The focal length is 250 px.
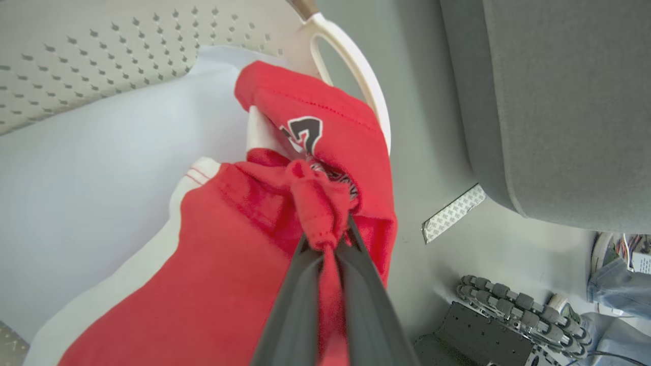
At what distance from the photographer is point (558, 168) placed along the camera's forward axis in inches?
11.38

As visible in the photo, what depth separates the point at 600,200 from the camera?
27.3 centimetres

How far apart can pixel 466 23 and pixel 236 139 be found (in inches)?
12.57

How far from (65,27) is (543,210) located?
516 mm

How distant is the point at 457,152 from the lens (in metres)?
0.455

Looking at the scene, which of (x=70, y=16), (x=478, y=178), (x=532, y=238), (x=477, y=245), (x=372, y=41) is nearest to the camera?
(x=70, y=16)

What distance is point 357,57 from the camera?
0.141 metres

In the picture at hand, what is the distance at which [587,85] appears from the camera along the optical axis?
0.235 meters

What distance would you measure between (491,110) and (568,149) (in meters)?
0.099

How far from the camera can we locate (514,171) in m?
0.334

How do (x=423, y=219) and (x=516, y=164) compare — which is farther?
(x=423, y=219)

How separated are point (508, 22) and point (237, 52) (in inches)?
11.65

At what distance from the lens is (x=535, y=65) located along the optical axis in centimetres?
26.3

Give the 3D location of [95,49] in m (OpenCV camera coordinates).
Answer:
(-0.152, -0.096, 0.155)

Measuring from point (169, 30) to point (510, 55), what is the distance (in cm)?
34.9

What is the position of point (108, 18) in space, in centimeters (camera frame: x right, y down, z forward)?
(-12.9, -10.5, 14.0)

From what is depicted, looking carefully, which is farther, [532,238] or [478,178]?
[532,238]

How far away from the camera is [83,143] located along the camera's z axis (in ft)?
0.628

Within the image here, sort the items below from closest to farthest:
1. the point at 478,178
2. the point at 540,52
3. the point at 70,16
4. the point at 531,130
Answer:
the point at 70,16 < the point at 540,52 < the point at 531,130 < the point at 478,178

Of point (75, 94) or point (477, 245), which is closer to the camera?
point (75, 94)

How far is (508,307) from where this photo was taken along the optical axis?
39.4 cm

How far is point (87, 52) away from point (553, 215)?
20.75 inches

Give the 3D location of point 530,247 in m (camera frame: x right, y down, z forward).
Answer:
(0.522, 0.136, 0.613)
